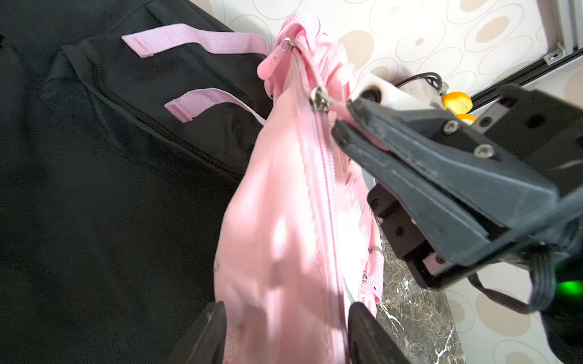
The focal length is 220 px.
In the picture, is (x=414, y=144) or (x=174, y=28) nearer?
(x=414, y=144)

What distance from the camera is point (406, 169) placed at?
0.287 ft

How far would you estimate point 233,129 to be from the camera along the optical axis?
28.0 centimetres

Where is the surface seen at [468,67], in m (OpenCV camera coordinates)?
(0.477, -0.288, 0.619)

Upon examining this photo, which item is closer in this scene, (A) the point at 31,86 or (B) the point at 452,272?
(B) the point at 452,272

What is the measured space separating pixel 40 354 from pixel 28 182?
10.1 centimetres

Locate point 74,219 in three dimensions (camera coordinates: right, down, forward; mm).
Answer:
(-156, 26, 154)

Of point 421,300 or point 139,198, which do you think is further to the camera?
point 421,300

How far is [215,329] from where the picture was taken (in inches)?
3.13

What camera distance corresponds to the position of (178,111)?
0.788 ft

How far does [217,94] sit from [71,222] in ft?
0.634

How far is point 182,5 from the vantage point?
0.293 metres

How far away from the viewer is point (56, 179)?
15.5 cm

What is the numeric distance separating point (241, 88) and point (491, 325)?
2.684 ft

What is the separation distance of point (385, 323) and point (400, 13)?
591mm

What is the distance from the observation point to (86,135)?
6.97 inches

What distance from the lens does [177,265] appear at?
19.0 centimetres

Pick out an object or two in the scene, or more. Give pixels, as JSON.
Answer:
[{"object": "small silver metal slider", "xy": [319, 99]}]
